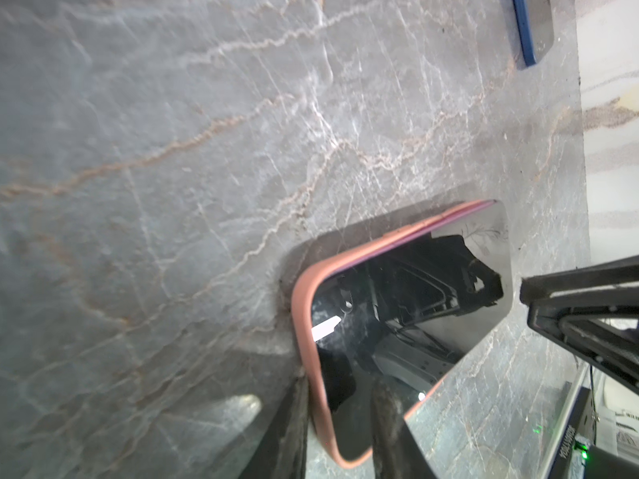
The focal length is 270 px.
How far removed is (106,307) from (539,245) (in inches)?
12.67

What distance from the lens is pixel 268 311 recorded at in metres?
0.093

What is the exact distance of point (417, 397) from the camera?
0.387 ft

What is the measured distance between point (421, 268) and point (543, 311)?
77mm

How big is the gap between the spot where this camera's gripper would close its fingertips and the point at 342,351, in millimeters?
13

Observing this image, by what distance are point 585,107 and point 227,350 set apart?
611 millimetres

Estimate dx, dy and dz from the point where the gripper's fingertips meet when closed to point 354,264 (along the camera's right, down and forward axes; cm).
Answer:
(0.8, -4.1, 0.3)

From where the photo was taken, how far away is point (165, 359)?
7.6cm

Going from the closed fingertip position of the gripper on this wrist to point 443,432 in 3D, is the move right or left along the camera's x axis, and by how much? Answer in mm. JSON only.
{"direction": "right", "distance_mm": 68}

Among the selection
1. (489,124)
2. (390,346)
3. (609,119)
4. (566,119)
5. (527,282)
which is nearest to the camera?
(390,346)

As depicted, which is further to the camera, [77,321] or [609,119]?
[609,119]

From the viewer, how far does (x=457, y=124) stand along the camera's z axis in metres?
0.161

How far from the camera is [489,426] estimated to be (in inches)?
7.45

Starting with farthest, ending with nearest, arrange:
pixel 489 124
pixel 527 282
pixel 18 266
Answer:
pixel 489 124
pixel 527 282
pixel 18 266

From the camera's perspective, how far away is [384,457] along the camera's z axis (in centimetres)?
6.4

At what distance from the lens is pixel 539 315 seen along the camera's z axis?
0.134m

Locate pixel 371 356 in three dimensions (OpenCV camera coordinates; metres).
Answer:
(0.020, 0.042, 0.102)

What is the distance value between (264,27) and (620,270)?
204mm

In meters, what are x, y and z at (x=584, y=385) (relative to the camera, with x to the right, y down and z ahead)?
(0.357, 0.185, 0.340)

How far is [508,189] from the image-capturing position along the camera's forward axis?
206 millimetres

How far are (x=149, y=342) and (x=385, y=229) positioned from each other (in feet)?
0.318

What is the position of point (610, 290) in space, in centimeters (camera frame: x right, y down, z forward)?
(13.7, 2.2, 11.8)

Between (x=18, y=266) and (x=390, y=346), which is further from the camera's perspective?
(x=390, y=346)

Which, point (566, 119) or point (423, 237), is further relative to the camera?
point (566, 119)

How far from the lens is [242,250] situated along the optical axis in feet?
0.288

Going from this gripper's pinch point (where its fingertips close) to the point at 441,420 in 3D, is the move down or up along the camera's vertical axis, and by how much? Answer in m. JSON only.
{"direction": "down", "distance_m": 0.050}

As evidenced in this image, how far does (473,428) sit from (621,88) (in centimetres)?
52.1
